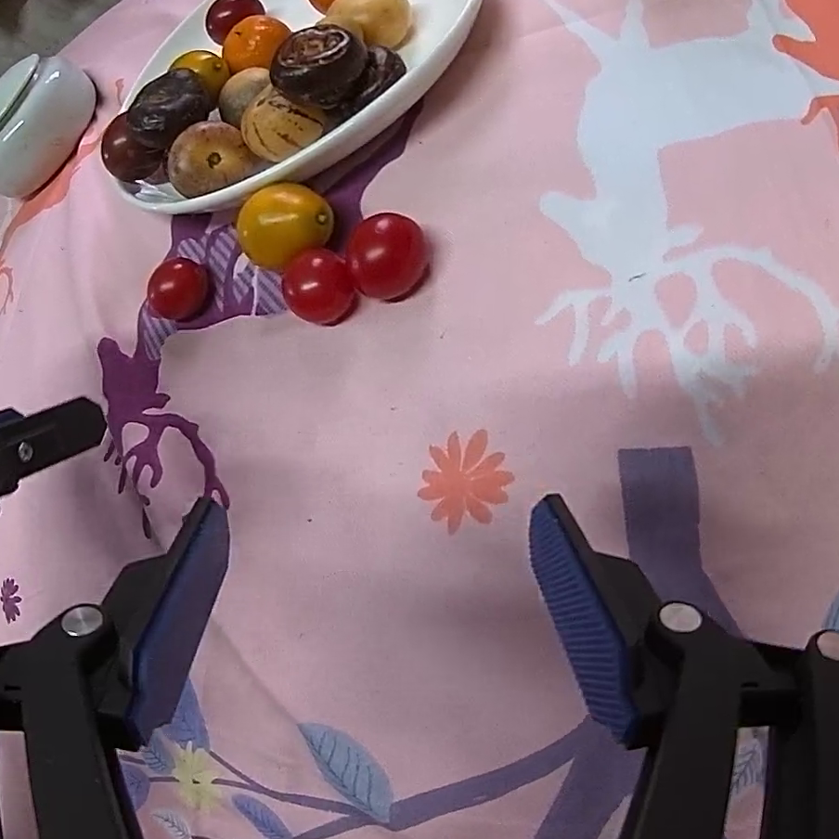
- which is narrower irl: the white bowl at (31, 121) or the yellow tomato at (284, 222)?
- The yellow tomato
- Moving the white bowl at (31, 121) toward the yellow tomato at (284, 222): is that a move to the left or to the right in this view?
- Right
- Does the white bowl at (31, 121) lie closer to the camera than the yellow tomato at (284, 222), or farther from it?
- Farther
